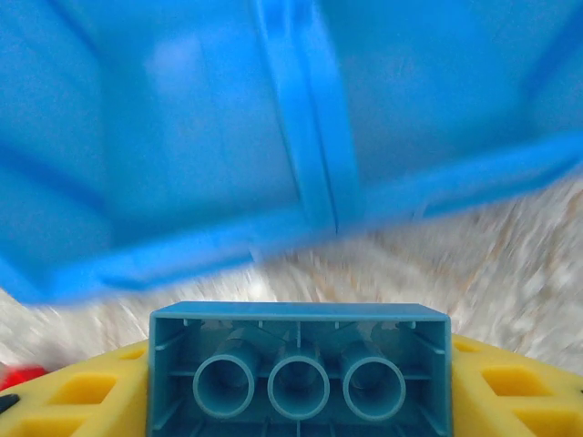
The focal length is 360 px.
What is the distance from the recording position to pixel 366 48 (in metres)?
0.251

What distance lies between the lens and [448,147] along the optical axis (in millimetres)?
221

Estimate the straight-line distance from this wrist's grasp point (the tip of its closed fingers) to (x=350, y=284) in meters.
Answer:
0.117

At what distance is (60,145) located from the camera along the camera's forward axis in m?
0.203

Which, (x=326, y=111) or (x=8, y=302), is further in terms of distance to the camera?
(x=8, y=302)

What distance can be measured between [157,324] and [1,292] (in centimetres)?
22.5

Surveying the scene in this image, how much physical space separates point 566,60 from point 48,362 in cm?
33.9

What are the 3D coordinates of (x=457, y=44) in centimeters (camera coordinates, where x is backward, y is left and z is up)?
(-24.4, -11.4, 12.1)

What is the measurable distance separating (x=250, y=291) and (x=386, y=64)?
17.9 centimetres

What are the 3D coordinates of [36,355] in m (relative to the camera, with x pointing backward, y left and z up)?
(-0.214, 0.156, -0.083)

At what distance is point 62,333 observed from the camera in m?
0.217

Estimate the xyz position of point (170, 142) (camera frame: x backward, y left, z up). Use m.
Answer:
(-0.246, 0.085, 0.053)

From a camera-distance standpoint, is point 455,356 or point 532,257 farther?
point 532,257

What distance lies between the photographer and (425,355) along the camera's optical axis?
0.276 feet

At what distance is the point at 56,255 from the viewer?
0.580 ft

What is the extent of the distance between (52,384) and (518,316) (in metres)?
0.209

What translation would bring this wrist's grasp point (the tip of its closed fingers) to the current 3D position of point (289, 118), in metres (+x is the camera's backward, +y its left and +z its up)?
(-0.033, 0.002, 0.071)

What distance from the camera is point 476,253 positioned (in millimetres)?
203

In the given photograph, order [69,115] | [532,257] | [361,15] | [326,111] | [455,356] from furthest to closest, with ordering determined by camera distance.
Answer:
[361,15], [69,115], [532,257], [326,111], [455,356]

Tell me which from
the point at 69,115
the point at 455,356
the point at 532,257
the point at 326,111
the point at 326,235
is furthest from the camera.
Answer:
the point at 69,115

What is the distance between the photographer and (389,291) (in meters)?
0.202

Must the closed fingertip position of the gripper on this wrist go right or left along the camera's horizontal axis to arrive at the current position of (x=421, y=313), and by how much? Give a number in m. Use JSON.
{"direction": "right", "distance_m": 0.026}

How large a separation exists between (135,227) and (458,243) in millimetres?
199

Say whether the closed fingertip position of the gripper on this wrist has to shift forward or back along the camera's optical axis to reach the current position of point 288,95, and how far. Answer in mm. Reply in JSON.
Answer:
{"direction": "forward", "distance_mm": 27}

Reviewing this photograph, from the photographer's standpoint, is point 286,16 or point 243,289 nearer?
point 286,16

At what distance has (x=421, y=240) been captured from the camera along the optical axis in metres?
0.209

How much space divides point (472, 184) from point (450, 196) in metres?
0.011
